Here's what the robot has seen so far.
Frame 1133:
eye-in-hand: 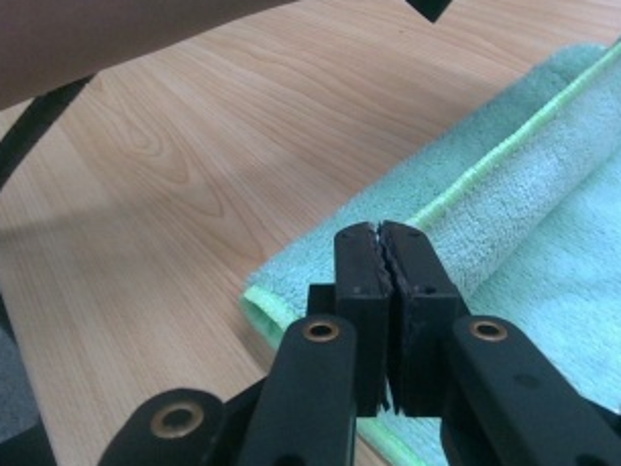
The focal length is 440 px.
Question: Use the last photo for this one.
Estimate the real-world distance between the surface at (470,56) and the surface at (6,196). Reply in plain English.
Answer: Looks like 30.6cm.

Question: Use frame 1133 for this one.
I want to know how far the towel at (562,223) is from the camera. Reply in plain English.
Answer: It's about 18.5cm away.

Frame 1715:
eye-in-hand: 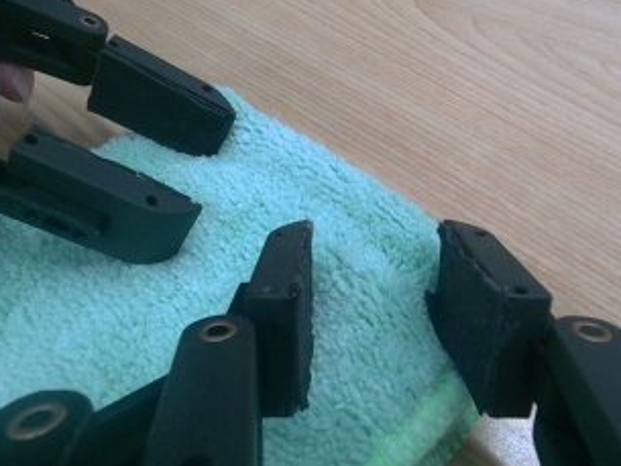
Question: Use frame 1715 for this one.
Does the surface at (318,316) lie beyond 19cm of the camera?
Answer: No.

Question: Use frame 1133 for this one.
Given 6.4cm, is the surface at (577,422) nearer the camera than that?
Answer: Yes.

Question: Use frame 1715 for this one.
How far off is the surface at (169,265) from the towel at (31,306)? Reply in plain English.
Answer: It's about 3.0cm.

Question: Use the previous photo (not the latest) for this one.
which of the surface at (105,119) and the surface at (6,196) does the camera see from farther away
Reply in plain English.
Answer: Looks like the surface at (105,119).

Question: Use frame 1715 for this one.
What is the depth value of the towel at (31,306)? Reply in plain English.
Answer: 10.0cm, roughly.

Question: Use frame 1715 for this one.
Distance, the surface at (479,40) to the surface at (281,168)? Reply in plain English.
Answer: 10.8cm

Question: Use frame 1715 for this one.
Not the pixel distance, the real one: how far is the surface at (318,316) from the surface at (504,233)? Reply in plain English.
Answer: It comes to 6.4cm.

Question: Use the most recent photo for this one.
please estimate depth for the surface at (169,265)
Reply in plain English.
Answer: The camera is 10.5cm from the surface at (169,265).

